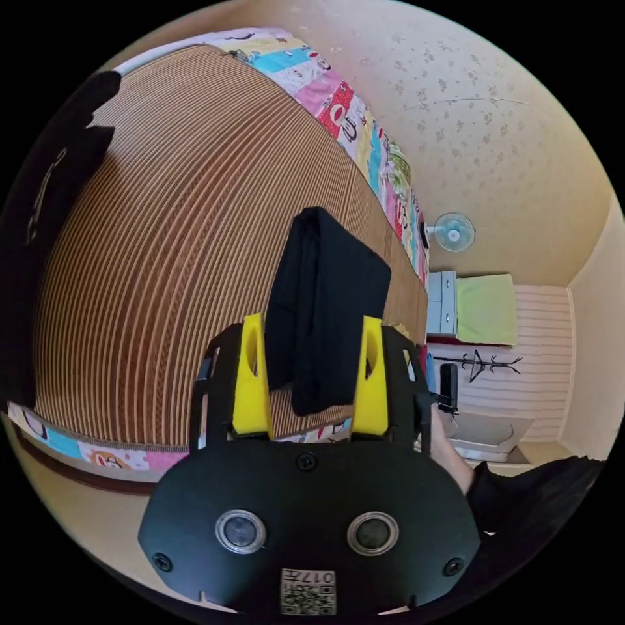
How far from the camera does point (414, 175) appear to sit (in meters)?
1.138

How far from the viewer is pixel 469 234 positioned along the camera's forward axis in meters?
1.200

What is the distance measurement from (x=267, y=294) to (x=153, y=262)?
0.536ft

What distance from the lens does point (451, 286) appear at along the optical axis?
228.9cm

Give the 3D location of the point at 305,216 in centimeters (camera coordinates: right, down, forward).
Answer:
(-1.7, -18.8, 30.7)

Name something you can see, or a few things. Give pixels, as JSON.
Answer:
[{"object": "striped mat", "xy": [163, 260]}]

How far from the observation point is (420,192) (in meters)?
1.294

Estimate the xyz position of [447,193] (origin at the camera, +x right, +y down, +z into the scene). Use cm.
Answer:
(121.8, -115.7, 117.9)

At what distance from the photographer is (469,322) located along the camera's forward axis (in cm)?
217.7

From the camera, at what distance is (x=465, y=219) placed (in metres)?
1.146

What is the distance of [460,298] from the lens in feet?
7.543

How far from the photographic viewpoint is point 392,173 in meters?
0.834
